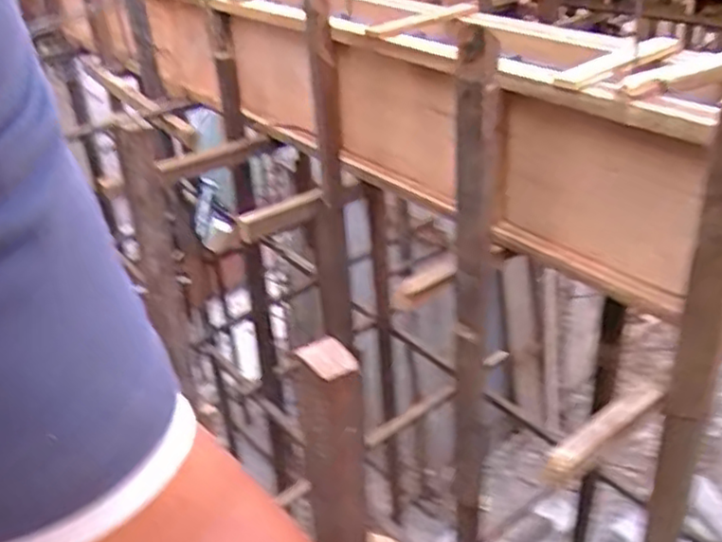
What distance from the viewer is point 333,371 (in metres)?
0.690

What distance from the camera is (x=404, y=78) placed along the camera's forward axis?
172.5 cm

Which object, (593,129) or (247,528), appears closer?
(247,528)

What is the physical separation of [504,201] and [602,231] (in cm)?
23.4

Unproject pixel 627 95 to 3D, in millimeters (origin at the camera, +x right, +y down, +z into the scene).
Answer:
(471, -310, 1203)

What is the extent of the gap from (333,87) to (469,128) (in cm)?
69.8

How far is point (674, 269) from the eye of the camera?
130.6 centimetres

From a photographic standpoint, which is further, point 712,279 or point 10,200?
point 712,279

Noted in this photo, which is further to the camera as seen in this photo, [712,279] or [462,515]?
[462,515]

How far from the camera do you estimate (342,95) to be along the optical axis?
1.901 meters

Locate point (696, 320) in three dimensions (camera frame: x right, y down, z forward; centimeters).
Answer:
(50.7, 7.5, 104.2)

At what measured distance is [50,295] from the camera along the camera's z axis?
0.669 feet

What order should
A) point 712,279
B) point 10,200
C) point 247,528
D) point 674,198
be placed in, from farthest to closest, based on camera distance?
1. point 674,198
2. point 712,279
3. point 247,528
4. point 10,200

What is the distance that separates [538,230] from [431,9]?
738mm

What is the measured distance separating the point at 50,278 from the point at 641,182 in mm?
1256

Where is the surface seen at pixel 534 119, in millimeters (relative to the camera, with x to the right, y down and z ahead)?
(359, -312, 1410)

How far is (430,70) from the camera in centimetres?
163.2

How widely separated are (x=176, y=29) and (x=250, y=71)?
480 mm

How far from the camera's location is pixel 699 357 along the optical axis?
1.054 m

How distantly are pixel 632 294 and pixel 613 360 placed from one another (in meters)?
0.776

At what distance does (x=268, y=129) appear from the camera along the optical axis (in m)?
2.242

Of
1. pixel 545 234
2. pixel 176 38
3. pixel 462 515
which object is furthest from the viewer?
pixel 176 38

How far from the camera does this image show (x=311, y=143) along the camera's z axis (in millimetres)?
2047
